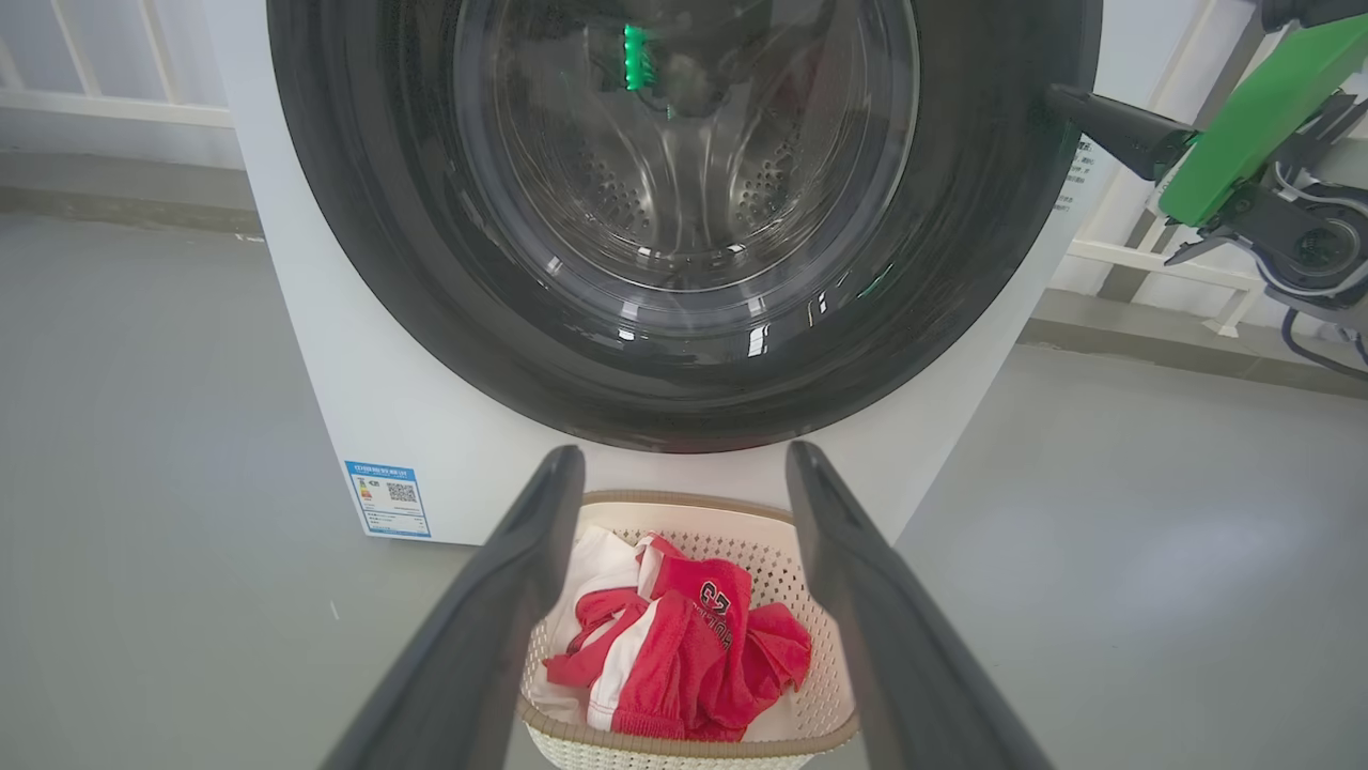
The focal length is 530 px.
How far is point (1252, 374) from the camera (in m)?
1.213
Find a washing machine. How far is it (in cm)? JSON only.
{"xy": [671, 228], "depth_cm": 39.3}
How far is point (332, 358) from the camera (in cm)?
41.4
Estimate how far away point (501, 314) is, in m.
0.364
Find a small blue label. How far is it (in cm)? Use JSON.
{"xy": [387, 493], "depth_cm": 50.6}
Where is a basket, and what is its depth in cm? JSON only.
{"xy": [714, 527], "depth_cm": 50.6}
